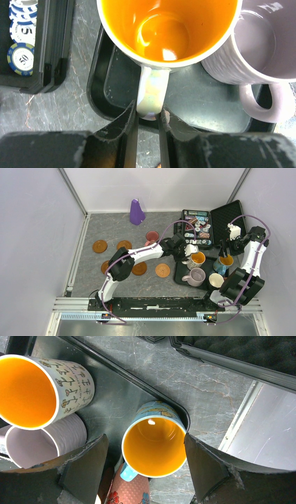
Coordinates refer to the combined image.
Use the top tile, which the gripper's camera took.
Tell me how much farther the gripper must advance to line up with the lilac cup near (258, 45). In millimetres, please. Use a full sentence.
Moving straight along its axis, the tool tip reaches the level of the lilac cup near (258, 45) after 83 mm.
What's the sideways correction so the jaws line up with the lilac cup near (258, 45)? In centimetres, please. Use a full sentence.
Laterally, the lilac cup near (258, 45) lies away from the gripper tips by 14.5 cm to the right.
